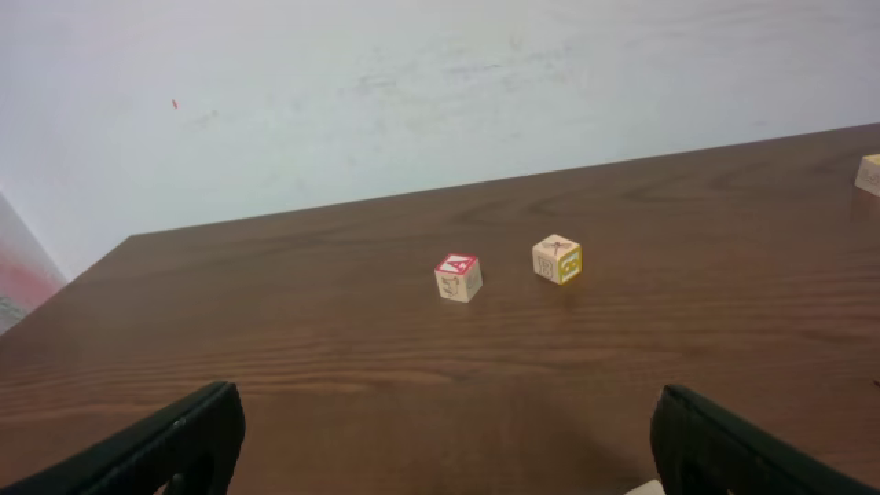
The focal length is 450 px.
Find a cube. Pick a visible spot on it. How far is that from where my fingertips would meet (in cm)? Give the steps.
Where the fingertips would meet: pixel (438, 405), depth ≈ 9.5 cm
Cube: pixel (458, 277), depth ≈ 38.2 cm
Ahead = object depth - fingertip depth = 38.2 - 9.5 = 28.7 cm
Right of the fingertips ≈ 1.4 cm
Down from the fingertips ≈ -0.9 cm
Straight-line distance = sqrt(ahead^2 + right^2 + down^2) = sqrt(28.7^2 + 1.4^2 + (-0.9)^2) = 28.7 cm
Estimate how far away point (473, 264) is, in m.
0.388
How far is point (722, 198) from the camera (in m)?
0.466
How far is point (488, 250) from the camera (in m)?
0.461
